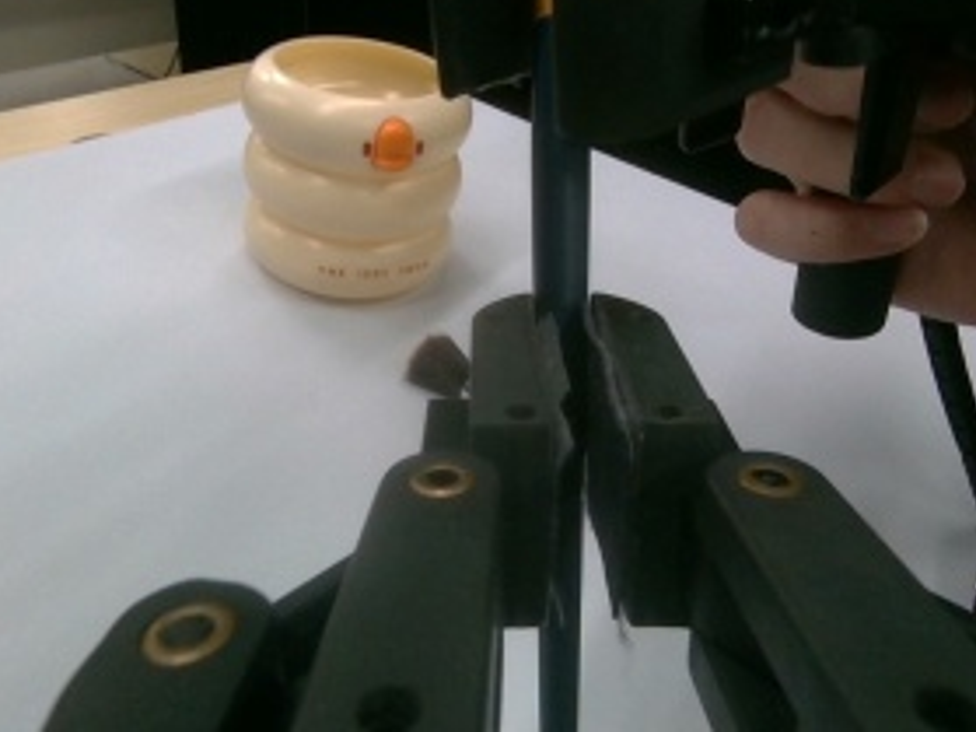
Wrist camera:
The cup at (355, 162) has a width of 9.6 centimeters.
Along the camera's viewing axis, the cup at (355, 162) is 31.3 centimeters out.
